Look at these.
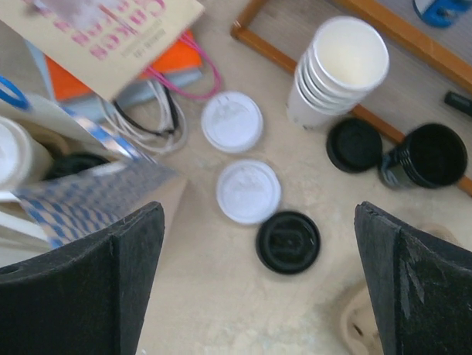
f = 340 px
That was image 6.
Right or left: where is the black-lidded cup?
right
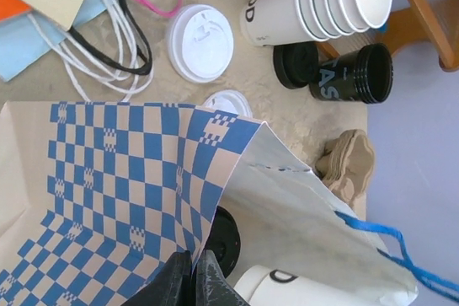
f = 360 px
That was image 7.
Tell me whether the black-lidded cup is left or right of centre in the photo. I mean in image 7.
right
